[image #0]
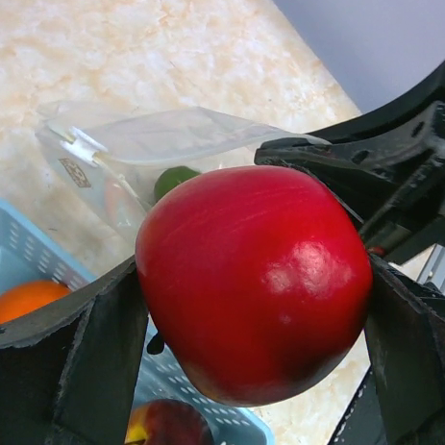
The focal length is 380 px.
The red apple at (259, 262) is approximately 6.7 cm in width.
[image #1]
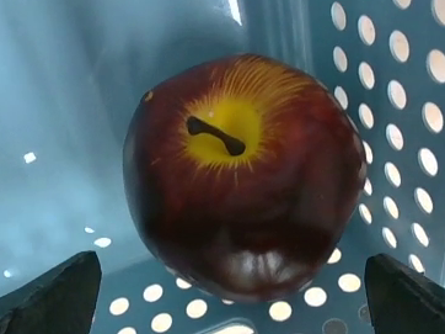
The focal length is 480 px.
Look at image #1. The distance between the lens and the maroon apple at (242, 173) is 12.6 cm.
